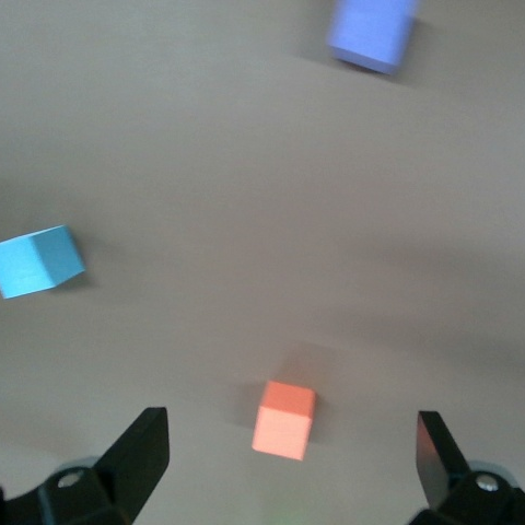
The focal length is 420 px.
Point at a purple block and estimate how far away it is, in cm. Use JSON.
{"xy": [372, 31], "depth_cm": 37.2}
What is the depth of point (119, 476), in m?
0.115
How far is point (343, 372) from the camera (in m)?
0.540
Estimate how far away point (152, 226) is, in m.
0.497
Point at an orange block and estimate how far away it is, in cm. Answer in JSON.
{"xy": [283, 419], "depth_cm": 49.9}
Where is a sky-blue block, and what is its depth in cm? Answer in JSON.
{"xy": [35, 260], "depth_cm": 45.5}
